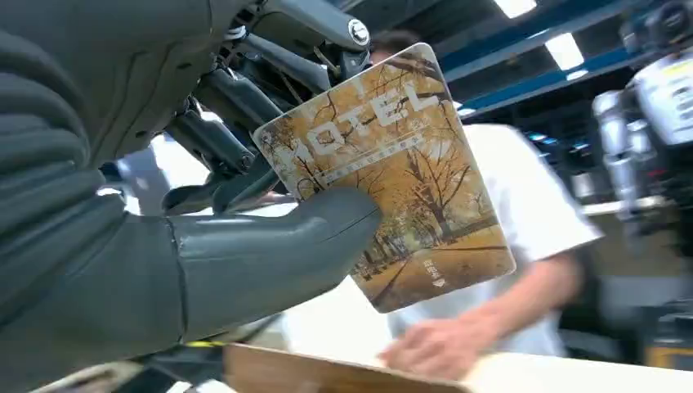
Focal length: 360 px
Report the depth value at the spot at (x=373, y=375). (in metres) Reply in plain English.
The spot at (x=373, y=375) appears at a camera distance of 0.169 m.

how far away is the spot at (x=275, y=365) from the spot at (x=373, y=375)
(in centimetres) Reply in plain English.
Straight-line distance, the spot at (x=373, y=375) to the spot at (x=275, y=365): 7.3 cm.

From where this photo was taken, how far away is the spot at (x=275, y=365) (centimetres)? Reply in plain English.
The camera is separated from the spot at (x=275, y=365) by 21.4 cm.

